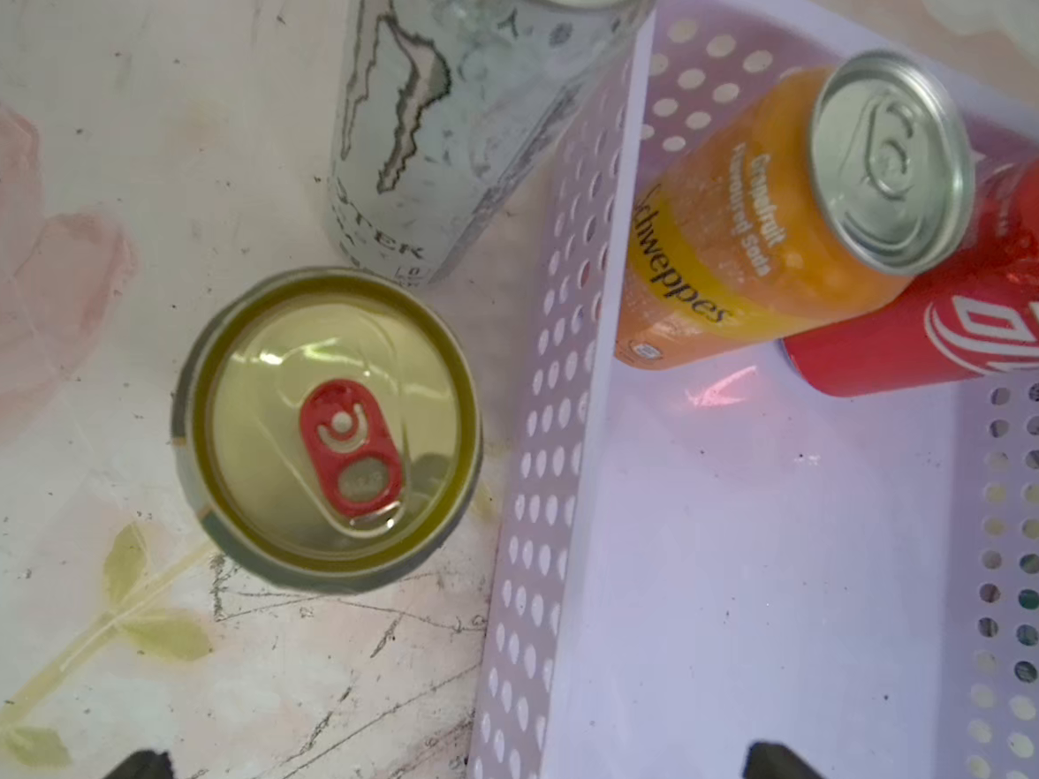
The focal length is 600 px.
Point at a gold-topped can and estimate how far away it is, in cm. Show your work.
Position in the image: (324, 420)
Opposite edges: (178, 464), (475, 397)
Span in pixels = √((475 − 178)² + (464 − 397)²) = 304 px
Real span ≈ 5.7 cm
Distance = focal length × real span / span in pixels = 600 × 5.7 / 304 = 11.2 cm
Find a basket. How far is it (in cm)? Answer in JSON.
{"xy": [890, 582], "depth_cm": 28.8}
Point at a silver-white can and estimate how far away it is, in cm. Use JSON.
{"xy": [489, 15], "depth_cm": 9.9}
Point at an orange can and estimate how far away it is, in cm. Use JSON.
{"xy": [790, 225], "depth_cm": 15.1}
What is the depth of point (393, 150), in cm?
14.3
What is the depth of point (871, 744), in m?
0.280
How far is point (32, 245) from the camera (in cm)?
20.2
